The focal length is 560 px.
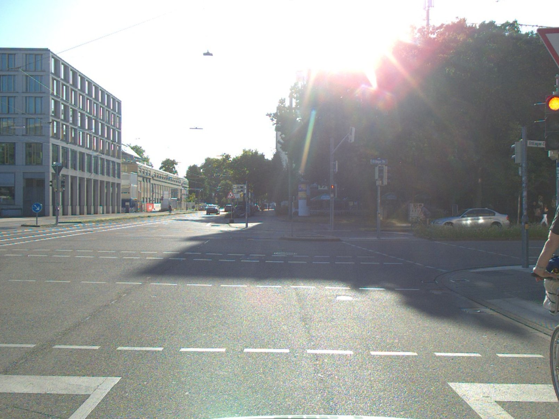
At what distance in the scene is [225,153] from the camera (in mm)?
78737

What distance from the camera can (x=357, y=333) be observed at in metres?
7.00

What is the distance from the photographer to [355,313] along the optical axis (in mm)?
8643

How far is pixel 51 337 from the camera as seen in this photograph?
22.1 feet

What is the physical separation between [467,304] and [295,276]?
4.41 m

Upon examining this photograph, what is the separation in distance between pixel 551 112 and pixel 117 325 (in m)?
6.91

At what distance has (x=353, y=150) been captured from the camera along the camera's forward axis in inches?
1756

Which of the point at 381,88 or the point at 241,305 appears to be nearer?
the point at 241,305

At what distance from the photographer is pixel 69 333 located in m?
6.88

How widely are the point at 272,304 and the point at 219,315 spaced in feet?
4.52

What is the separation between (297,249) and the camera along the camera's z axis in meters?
20.4

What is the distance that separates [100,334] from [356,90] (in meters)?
39.4

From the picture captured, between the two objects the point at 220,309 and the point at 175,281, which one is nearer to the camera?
the point at 220,309

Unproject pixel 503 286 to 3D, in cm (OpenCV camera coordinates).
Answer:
(448, 146, 1120)

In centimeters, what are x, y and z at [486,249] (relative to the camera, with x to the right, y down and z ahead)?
(748, 137, 2022)

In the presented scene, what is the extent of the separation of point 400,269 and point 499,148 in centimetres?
3226

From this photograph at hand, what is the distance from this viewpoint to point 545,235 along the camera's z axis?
80.1 feet

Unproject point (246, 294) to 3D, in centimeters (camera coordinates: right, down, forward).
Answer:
(-60, 148, 1037)

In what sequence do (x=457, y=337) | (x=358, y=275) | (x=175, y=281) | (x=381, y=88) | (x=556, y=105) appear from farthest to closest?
(x=381, y=88) → (x=358, y=275) → (x=175, y=281) → (x=556, y=105) → (x=457, y=337)

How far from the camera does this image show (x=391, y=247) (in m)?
21.2

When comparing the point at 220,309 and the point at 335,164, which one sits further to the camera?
the point at 335,164

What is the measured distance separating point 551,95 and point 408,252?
11.2m

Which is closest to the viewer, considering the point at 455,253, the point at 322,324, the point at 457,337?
the point at 457,337
